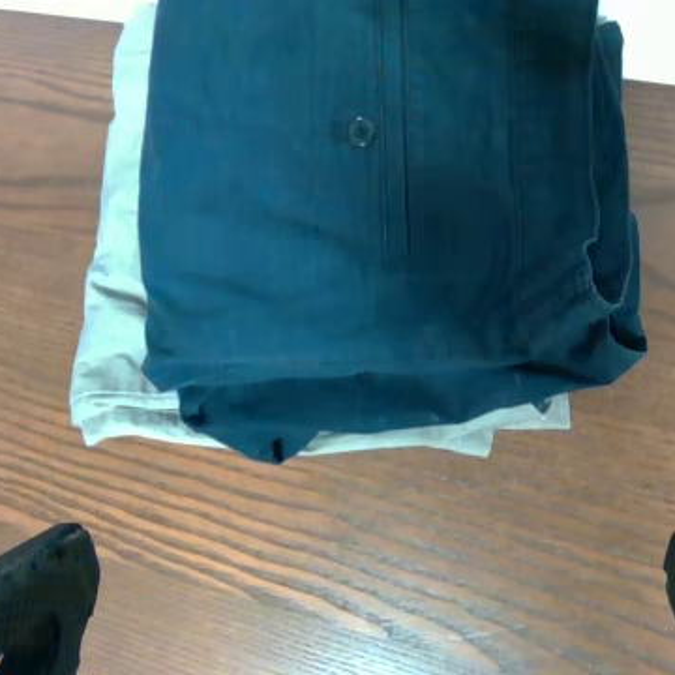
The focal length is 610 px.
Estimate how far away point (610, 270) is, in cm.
27.0
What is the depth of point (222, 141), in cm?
30.1
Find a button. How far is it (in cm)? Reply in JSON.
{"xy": [360, 132], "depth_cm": 29.8}
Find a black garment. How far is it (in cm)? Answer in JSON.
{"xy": [389, 225], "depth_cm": 29.3}
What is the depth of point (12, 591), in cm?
7.5
